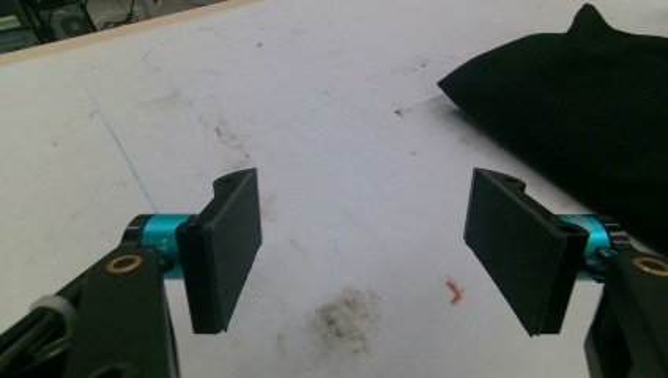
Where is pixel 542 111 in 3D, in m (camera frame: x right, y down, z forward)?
(0.133, -0.050, 0.218)

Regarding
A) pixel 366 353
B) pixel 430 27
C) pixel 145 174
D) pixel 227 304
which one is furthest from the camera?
pixel 430 27

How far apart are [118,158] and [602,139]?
0.296 metres

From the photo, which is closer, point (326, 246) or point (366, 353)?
point (366, 353)

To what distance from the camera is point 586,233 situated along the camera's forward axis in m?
0.072

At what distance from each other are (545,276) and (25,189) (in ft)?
0.839

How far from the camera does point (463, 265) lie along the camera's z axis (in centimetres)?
16.9

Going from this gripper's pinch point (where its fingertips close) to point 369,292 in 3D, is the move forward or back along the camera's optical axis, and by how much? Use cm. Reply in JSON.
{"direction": "forward", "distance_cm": 4.7}

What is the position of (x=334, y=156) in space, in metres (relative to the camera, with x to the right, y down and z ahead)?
(0.000, -0.021, 0.220)

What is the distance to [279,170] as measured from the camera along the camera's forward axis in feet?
0.691

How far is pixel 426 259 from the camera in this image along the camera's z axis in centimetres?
17.1

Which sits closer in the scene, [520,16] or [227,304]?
[227,304]

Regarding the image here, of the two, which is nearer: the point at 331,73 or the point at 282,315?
the point at 282,315

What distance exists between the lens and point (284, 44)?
1.056 ft

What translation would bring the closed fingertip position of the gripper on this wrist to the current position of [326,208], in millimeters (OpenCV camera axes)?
(-14, 9, 80)

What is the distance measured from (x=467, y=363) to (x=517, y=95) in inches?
6.86

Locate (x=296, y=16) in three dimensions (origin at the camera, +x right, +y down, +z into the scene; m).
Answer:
(-0.040, -0.186, 0.367)

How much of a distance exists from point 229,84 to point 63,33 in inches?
56.54

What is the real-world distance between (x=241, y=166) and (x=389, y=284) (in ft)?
0.376

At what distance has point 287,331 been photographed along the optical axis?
0.478 feet

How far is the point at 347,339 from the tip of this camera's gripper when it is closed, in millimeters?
70

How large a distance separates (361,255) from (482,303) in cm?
6.0

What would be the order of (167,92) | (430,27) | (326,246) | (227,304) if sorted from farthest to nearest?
(430,27) > (167,92) > (326,246) > (227,304)

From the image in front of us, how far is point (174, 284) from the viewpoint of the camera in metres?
0.159

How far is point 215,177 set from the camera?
20.5 centimetres

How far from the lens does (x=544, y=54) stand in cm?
23.9

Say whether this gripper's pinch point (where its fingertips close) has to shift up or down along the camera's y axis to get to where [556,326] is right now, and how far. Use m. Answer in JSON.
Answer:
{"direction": "down", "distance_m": 0.029}
